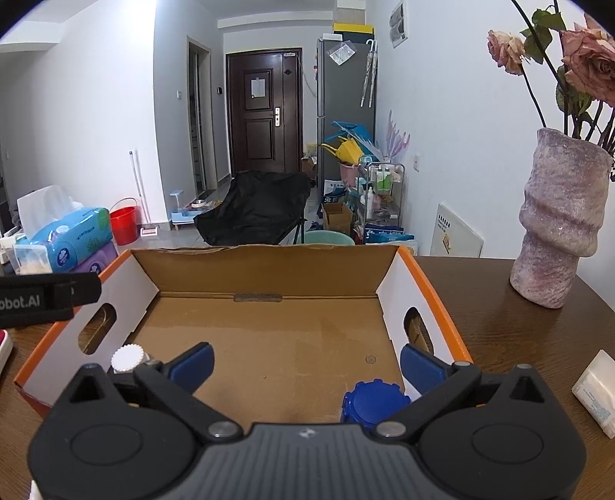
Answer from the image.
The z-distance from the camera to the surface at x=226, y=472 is 4 centimetres.
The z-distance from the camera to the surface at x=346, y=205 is 217 centimetres.
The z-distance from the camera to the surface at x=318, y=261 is 31 centimetres.
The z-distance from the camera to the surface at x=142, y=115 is 194 centimetres.
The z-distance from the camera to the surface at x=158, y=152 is 218 centimetres.
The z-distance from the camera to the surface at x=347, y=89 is 229 centimetres.
